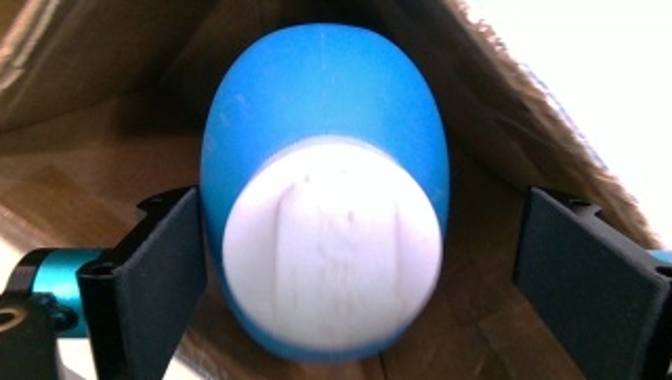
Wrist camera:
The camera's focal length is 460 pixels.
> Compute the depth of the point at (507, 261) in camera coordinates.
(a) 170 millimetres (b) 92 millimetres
a
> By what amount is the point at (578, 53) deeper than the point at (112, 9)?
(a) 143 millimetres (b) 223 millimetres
a
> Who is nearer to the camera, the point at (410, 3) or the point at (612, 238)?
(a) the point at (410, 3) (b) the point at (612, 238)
b
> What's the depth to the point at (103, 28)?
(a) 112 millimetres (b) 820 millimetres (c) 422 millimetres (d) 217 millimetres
a
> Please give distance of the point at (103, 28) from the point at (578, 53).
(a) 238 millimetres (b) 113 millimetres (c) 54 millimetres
a
